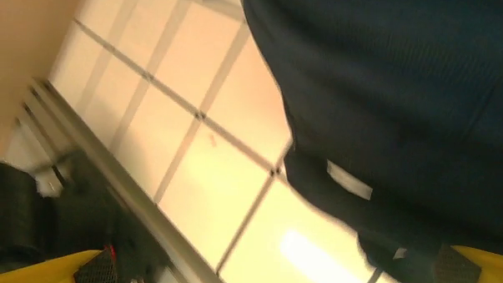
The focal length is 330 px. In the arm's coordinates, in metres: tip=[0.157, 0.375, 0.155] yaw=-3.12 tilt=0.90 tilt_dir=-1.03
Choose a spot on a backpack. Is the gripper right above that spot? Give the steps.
Backpack: pixel (400, 67)
Where the gripper would land: (382, 252)
Gap right in the image ≈ 0.036 m
Gap up in the image ≈ 0.064 m
Image right, in the arm's axes = (cos(yaw), sin(yaw)) = (cos(-3.12), sin(-3.12)) = (-1.000, -0.022)
Image up, in the arm's axes = (-sin(yaw), cos(yaw)) = (0.022, -1.000)
Move = gap right × image right + gap up × image up = 0.036 × (-1.000, -0.022) + 0.064 × (0.022, -1.000) = (-0.035, -0.065) m
New position = tip + move = (0.157, 0.375) + (-0.035, -0.065) = (0.122, 0.310) m
Distance to move = √((-0.035)² + (-0.065)²) = 0.074 m
Lined up (within 0.02 m)? 0.074 ≥ 0.02, so no
